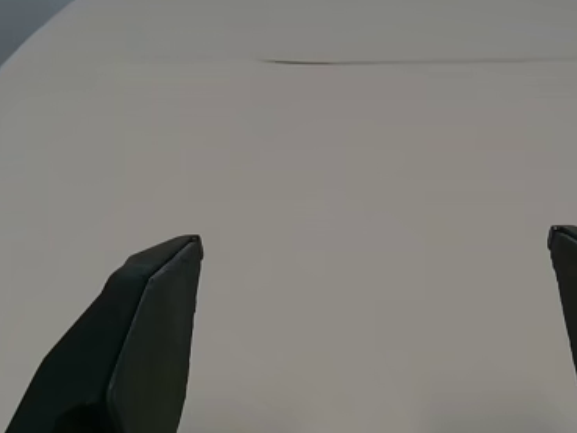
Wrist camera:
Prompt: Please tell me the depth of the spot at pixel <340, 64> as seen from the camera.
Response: Roughly 16.7 in from the viewpoint.

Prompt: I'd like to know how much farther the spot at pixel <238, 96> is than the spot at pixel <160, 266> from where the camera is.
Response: Depth difference is 11.1 in.

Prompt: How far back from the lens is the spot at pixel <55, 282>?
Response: 9.8 in.

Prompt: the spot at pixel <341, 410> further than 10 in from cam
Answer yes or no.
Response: no

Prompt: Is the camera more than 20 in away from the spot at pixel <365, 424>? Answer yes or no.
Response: no

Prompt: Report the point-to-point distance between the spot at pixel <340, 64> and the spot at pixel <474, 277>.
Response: The distance is about 9.1 in.

